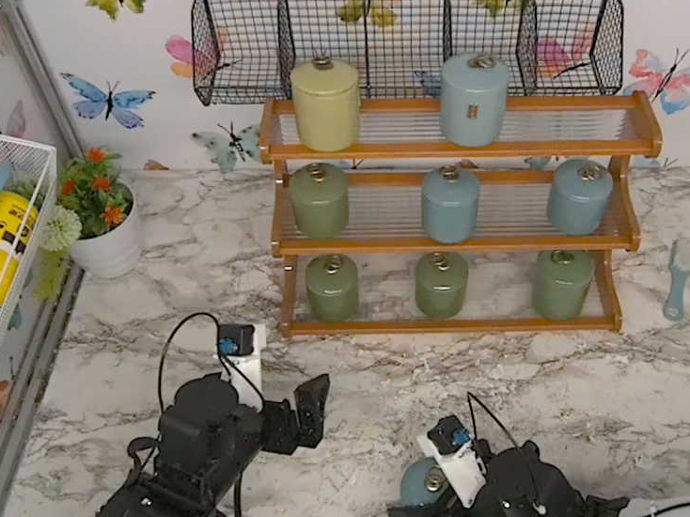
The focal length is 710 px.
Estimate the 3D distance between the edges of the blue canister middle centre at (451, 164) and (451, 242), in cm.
10.5
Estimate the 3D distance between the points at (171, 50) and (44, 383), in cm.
51.9
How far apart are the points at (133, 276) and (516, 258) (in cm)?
60.8
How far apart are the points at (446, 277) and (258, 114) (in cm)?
34.0
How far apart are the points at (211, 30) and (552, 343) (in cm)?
66.4
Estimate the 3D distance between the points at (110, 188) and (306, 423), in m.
0.503
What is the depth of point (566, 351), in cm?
102.1
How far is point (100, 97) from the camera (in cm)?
113.5
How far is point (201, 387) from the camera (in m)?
0.651
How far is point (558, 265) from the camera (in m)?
0.982
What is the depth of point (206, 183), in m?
1.237
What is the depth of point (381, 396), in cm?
97.7
